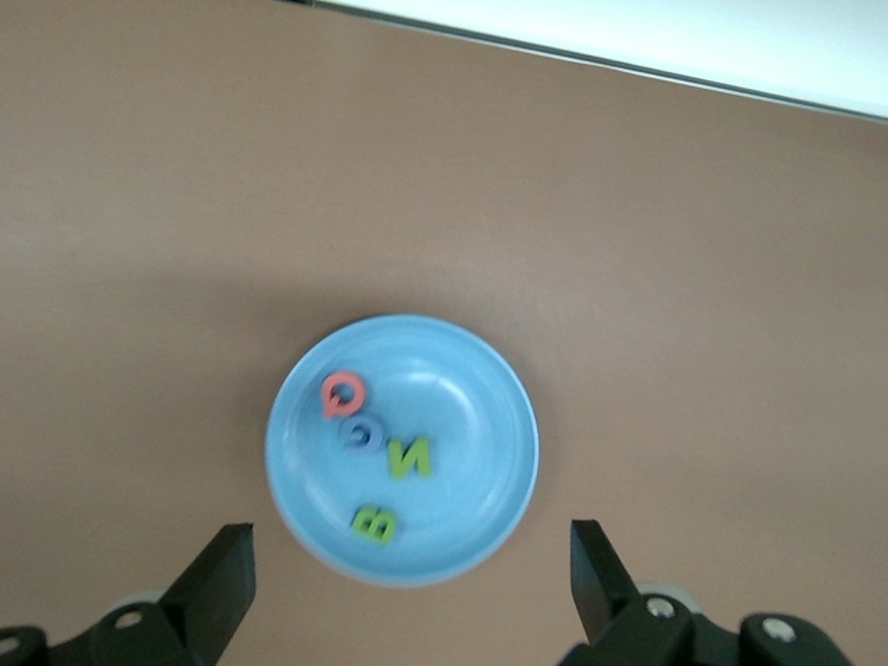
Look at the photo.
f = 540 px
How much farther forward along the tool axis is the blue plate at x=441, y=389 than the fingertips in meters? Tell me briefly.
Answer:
About 0.243m, forward only.
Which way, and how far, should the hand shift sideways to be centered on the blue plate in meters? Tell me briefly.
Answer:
That's 0.009m to the right.
